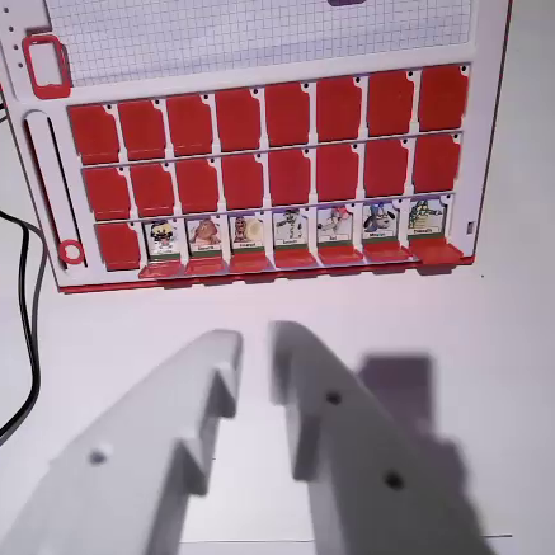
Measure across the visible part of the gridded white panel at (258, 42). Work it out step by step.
True size ≈ 23.8 cm
Endpoints: (62, 42), (464, 42)
Size in the image = 464 - 62 = 402 px
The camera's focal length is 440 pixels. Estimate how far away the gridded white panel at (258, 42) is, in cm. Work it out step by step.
Depth = focal length × true size / size in the image = 440 × 23.8 / 402 = 26.0 cm
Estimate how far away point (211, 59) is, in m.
0.268
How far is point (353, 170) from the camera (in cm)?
29.6
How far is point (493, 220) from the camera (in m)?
0.339
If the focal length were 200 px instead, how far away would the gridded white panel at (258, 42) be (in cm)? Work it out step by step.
Depth = focal length × true size / size in the image = 200 × 23.8 / 402 = 11.8 cm
